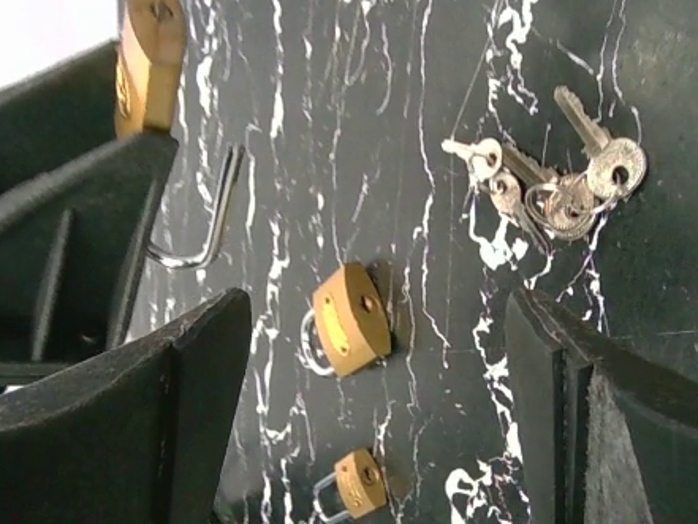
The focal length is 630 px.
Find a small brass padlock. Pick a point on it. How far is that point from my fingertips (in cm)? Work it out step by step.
Where the fingertips would meet: pixel (377, 299), depth ≈ 14.9 cm
Small brass padlock: pixel (355, 475), depth ≈ 31.4 cm
Ahead = object depth - fingertip depth = 31.4 - 14.9 = 16.5 cm
Right of the fingertips ≈ -2.0 cm
Down from the fingertips ≈ 10.8 cm
Distance = √(ahead² + right² + down²) = √(16.5² + (-2.0)² + 10.8²) = 19.8 cm
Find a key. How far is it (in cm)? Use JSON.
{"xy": [616, 171], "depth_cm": 19.0}
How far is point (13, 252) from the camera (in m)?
0.179
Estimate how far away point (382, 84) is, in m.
0.285
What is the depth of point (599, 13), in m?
0.192
